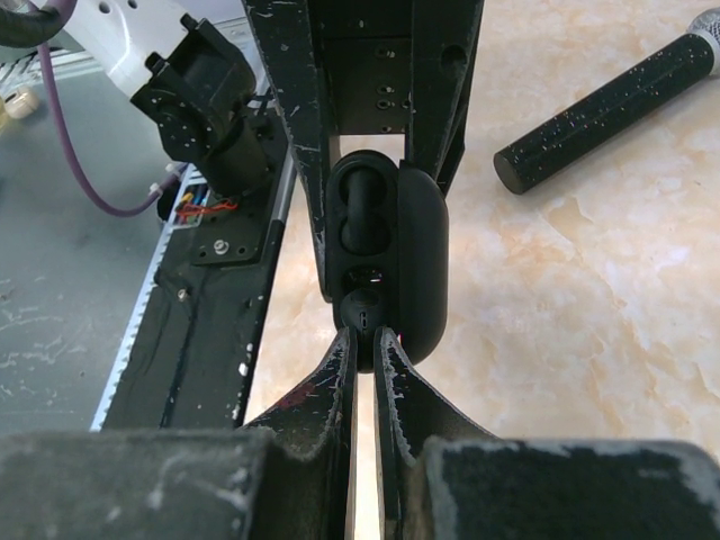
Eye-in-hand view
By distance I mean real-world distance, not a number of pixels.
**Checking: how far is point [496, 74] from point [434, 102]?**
0.374 m

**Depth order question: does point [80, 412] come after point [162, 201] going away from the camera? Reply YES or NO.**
NO

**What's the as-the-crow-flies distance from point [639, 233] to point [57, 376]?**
0.490 m

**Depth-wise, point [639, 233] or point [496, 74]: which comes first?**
point [639, 233]

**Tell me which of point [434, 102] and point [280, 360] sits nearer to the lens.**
point [434, 102]

